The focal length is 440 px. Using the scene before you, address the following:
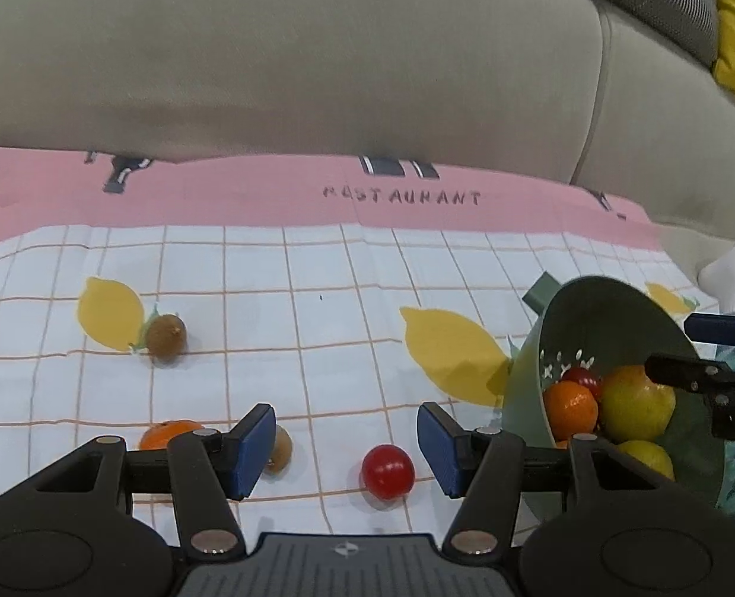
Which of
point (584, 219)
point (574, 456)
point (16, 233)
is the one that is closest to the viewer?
point (574, 456)

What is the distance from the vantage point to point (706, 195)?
2.005ft

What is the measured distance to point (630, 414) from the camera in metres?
0.27

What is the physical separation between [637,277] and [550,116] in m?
0.22

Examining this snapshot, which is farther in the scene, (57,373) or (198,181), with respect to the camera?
(198,181)

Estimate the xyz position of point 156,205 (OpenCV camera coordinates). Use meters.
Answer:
(-0.177, -0.079, 0.336)

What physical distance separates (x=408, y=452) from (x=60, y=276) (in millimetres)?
278

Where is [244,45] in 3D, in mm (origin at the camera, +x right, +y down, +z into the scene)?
(-117, -248, 370)

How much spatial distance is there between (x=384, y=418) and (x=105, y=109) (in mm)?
397

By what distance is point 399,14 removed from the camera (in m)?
0.39

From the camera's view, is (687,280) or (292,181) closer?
(292,181)

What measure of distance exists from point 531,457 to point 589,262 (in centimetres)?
39.0

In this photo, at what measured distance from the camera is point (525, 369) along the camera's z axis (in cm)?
23.6

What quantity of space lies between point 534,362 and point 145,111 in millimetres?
414

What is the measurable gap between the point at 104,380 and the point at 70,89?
318 mm

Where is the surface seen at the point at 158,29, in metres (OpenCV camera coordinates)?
(-0.199, -0.265, 0.337)

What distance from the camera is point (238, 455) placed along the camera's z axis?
10.4 centimetres

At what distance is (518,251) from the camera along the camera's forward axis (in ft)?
1.34

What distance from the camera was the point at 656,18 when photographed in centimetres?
45.3

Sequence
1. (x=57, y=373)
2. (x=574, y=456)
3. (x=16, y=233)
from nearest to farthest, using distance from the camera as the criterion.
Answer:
(x=574, y=456) < (x=57, y=373) < (x=16, y=233)

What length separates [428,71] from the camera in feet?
1.40

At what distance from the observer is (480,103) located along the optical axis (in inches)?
18.09

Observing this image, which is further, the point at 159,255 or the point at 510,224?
the point at 510,224
